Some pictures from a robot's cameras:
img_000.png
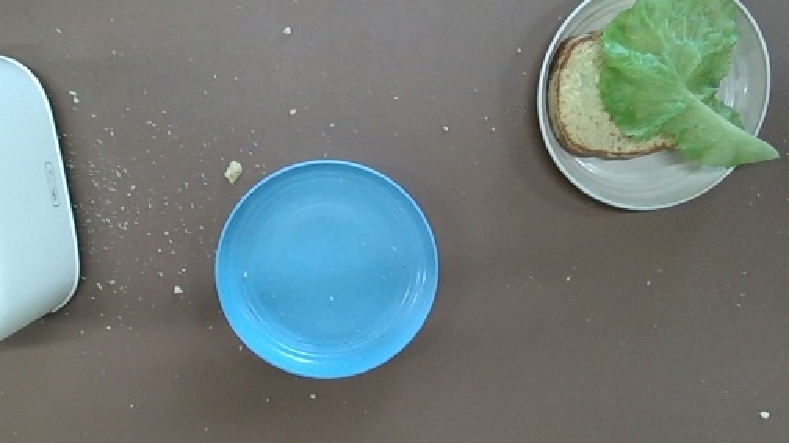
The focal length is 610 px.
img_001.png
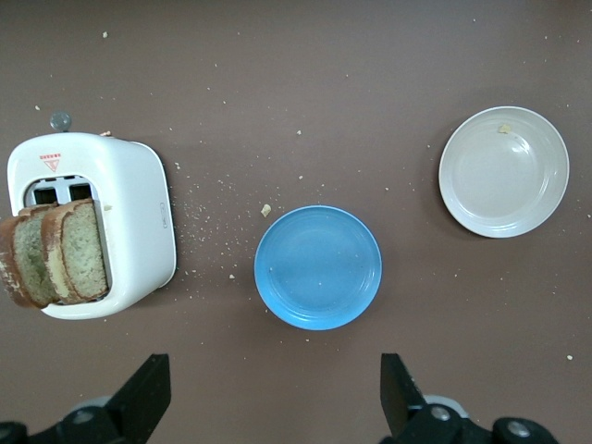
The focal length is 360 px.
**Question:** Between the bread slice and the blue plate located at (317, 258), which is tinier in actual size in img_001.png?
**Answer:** The bread slice.

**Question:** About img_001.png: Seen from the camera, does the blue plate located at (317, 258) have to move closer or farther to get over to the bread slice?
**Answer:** Closer.

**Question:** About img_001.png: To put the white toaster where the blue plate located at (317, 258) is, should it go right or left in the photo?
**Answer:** Right.

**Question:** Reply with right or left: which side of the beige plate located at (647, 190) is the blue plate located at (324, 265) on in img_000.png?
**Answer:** Left.

